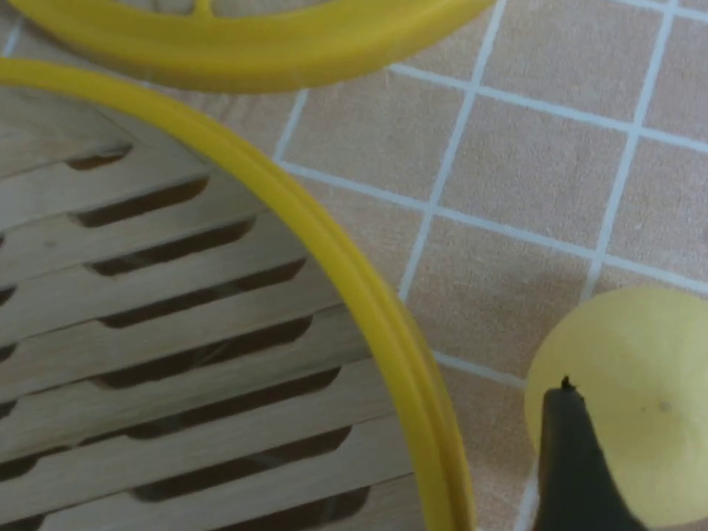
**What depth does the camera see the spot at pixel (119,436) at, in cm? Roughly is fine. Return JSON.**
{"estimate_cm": 18}

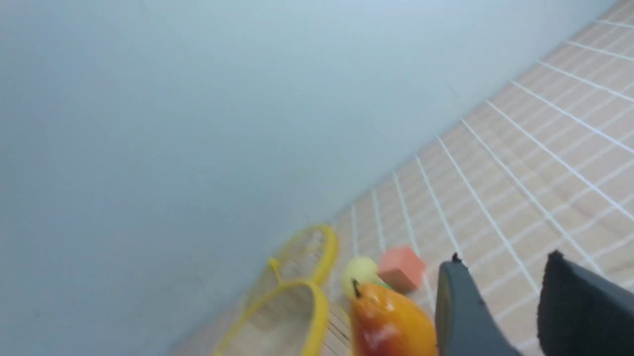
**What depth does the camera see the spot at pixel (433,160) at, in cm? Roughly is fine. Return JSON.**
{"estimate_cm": 68}

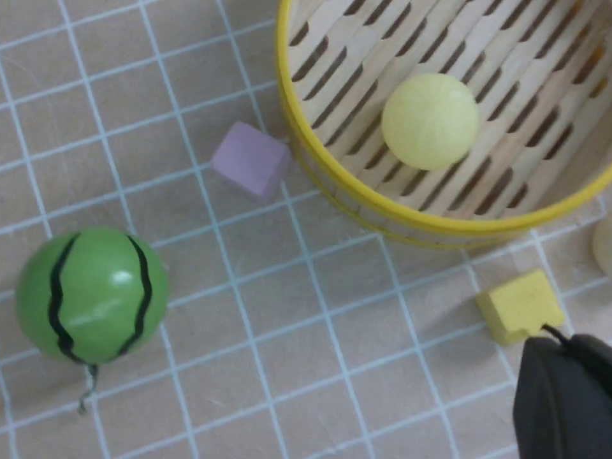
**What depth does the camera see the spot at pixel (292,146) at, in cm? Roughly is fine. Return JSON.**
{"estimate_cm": 36}

